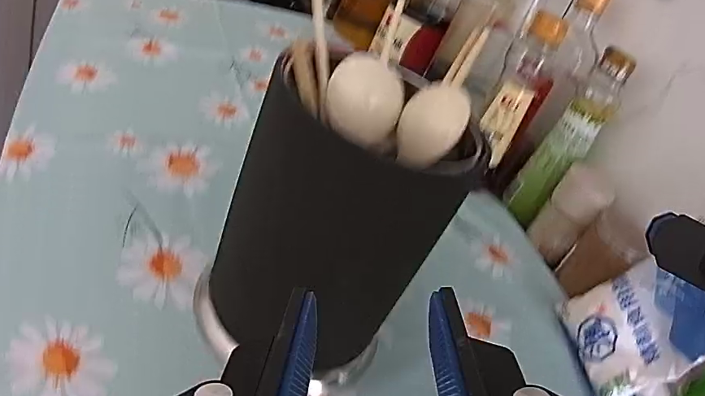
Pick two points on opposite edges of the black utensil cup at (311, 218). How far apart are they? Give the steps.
Physical size ≈ 9.5 cm
Edge pixels: (235, 190), (424, 259)
Size in pixels = √((424 - 235)² + (259 - 190)²) = 201 px
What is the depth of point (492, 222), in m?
0.495
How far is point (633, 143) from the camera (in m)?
0.458
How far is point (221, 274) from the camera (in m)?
0.260
